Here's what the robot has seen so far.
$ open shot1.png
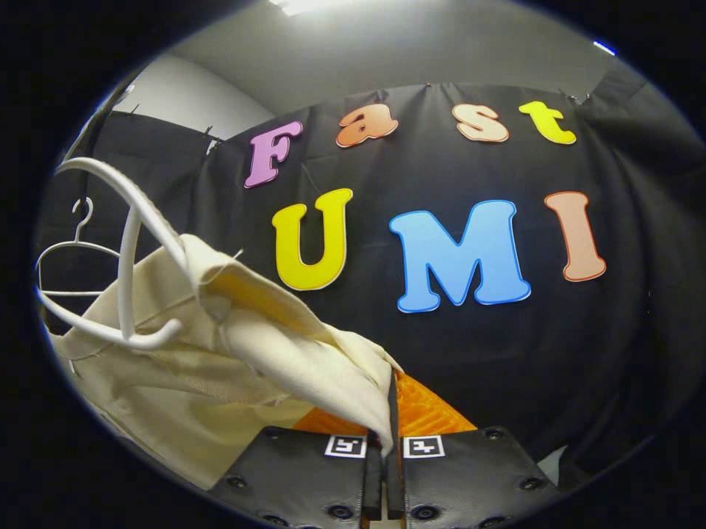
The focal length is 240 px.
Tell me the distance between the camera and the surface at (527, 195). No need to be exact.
47cm.
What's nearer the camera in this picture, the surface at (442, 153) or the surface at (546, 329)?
The surface at (546, 329).
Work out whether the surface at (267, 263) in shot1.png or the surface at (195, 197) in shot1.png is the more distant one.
The surface at (195, 197) in shot1.png.
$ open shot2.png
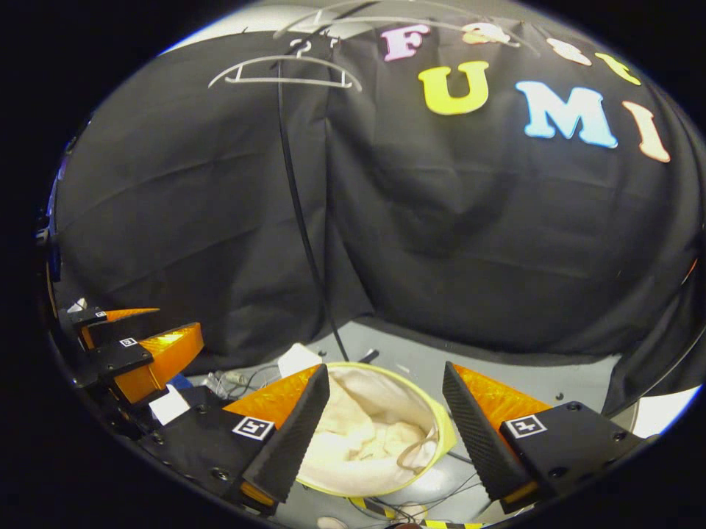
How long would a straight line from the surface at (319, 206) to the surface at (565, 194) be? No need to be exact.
101cm.
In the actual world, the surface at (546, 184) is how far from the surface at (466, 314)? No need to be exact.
66cm.
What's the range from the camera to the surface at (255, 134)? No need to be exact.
78cm.
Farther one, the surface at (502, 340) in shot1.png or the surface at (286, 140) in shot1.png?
The surface at (286, 140) in shot1.png.
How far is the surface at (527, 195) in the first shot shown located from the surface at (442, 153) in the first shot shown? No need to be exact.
28cm.
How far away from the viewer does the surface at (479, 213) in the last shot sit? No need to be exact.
71cm.
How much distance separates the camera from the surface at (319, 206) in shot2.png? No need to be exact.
108cm.
